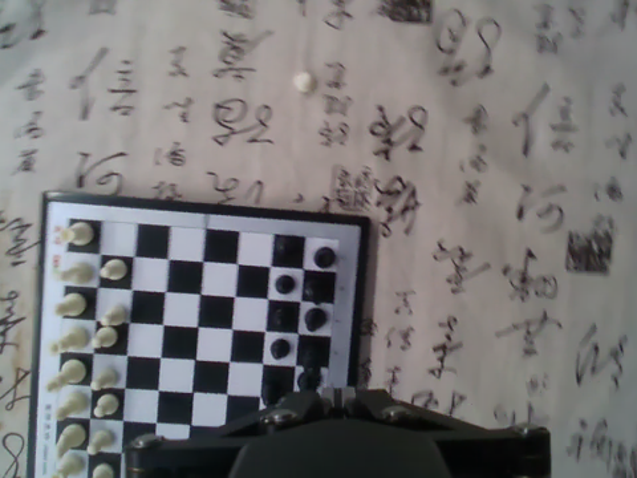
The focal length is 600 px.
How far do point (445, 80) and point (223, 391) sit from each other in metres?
0.261

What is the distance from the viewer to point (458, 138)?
16.22 inches

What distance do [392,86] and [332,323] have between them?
0.168 meters

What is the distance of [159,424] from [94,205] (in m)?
0.153

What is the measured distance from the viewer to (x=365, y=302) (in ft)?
1.375

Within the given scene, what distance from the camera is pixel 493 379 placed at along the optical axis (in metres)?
0.420

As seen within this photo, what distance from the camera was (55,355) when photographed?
405 mm

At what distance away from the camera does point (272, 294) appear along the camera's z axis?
1.335 ft

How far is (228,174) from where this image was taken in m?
0.419

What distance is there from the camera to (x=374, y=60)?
41.2 centimetres

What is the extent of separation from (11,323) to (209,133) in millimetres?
188

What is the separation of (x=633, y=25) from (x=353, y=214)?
233 millimetres

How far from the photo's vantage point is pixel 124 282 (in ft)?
1.342

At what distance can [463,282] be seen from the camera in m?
0.417

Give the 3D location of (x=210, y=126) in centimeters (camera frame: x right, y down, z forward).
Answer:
(-7.4, -7.7, 41.7)

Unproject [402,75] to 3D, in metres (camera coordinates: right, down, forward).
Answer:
(0.058, -0.113, 0.411)

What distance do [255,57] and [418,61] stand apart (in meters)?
0.112

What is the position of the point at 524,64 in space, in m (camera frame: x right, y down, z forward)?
(0.143, -0.121, 0.408)
